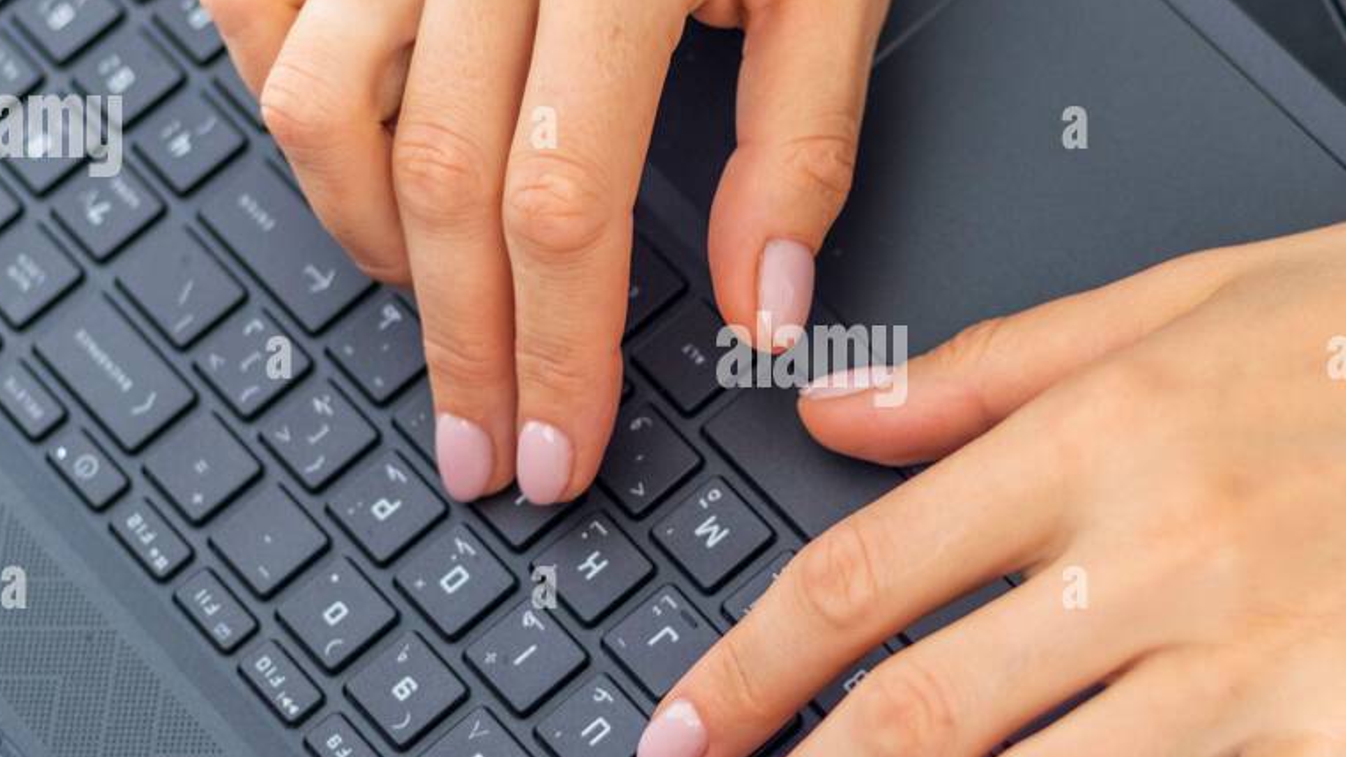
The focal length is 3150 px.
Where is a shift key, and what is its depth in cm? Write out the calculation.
Position in the image: (283, 246)
Opposite edges: (223, 179), (344, 308)
Size in the image = √((344 - 223)² + (308 - 179)²) = 177 px
True size ≈ 3.2 cm
Distance from the camera = focal length × true size / size in the image = 3150 × 3.2 / 177 = 56.9 cm
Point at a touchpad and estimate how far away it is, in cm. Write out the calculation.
Position in the image: (1058, 147)
Opposite edges: (851, 198), (1265, 96)
Size in the image = √((1265 - 851)² + (198 - 96)²) = 426 px
True size ≈ 7.5 cm
Distance from the camera = focal length × true size / size in the image = 3150 × 7.5 / 426 = 55.5 cm
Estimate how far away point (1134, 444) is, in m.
0.529
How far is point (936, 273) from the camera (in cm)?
55.5
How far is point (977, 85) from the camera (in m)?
0.562
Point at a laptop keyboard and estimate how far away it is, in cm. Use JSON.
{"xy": [464, 605], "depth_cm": 53.9}
